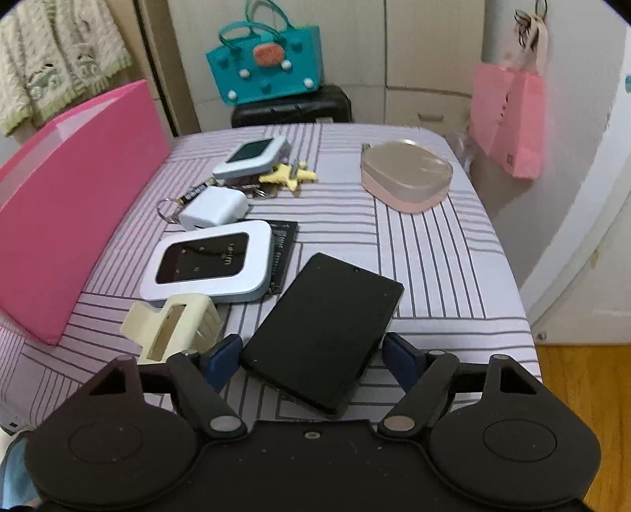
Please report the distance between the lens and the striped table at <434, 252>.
199 millimetres

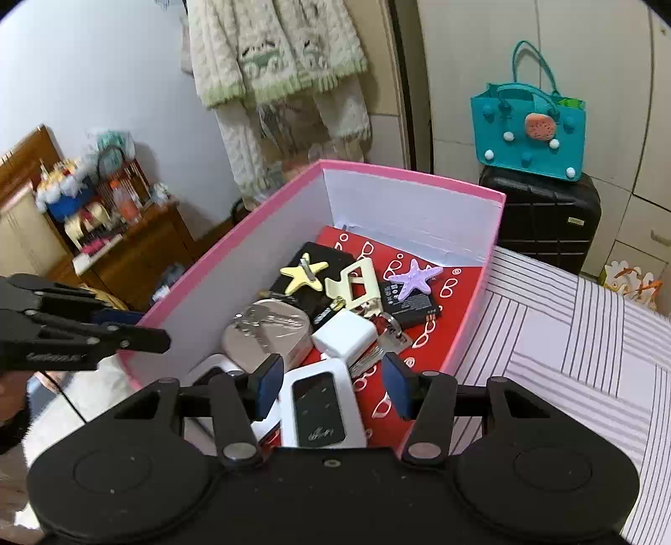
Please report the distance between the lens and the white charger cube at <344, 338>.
268 millimetres

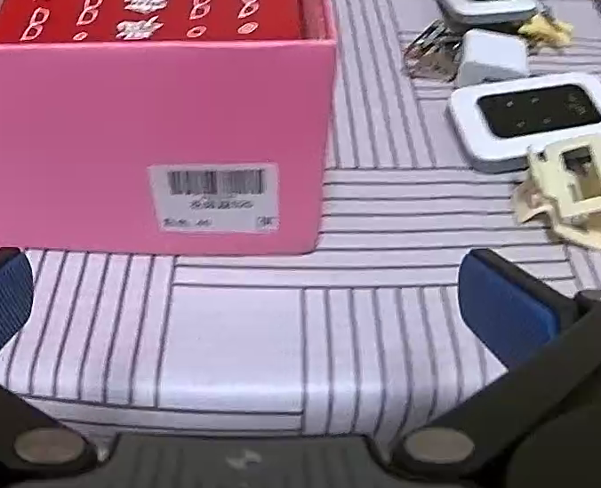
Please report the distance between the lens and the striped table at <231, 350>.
263 millimetres

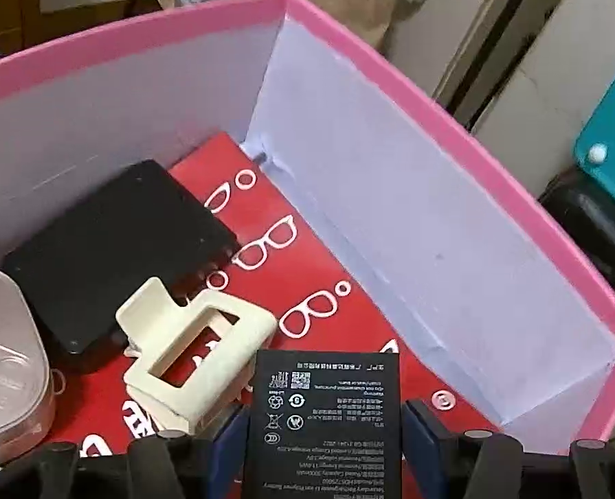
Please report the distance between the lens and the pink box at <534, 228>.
171 millimetres

